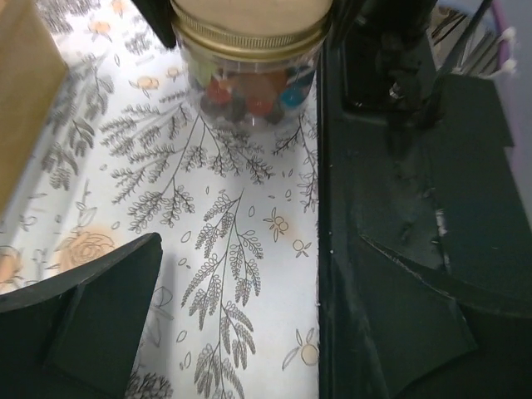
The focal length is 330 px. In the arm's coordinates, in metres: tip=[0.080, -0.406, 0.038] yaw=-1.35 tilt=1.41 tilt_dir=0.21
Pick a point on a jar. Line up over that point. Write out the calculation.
Jar: at (250, 87)
Where the gripper would land: (253, 256)
Error right in the image: about -0.007 m
Error up in the image: about 0.074 m
Image right, in the arm's axes = (cos(yaw), sin(yaw)) = (cos(-1.35), sin(-1.35)) = (0.219, -0.976)
Image up, in the arm's axes = (-sin(yaw), cos(yaw)) = (0.976, 0.219)
Move = error right * image right + error up * image up = -0.007 * (0.219, -0.976) + 0.074 * (0.976, 0.219) = (0.071, 0.023) m
Target = tip + move = (0.080, -0.406) + (0.071, 0.023) = (0.151, -0.383) m
Length of the move = sqrt(0.071^2 + 0.023^2) = 0.075 m
Lined up before the move (within 0.02 m)? 0.075 >= 0.02, so no
